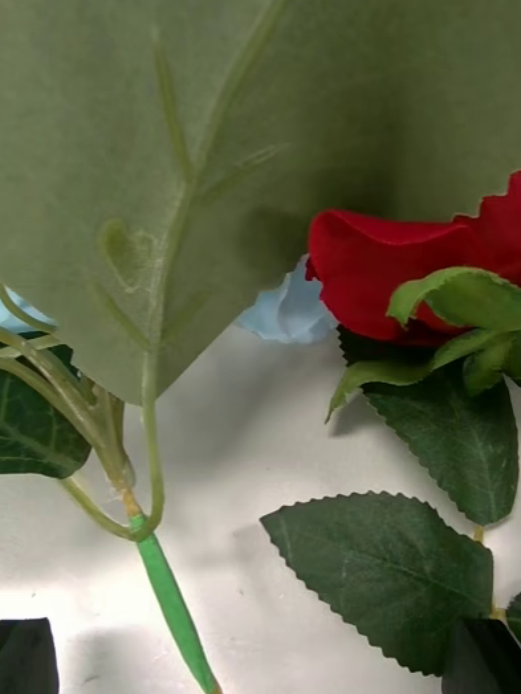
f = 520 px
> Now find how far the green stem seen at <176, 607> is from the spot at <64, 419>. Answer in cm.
roughly 4.2 cm
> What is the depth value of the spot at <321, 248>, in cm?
The spot at <321, 248> sits about 8.9 cm away.
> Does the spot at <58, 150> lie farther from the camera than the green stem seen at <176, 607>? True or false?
false
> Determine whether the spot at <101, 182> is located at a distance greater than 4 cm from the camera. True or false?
true
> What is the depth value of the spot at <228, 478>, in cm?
Around 12.6 cm.
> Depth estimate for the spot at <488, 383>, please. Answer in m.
Approximately 0.118 m.
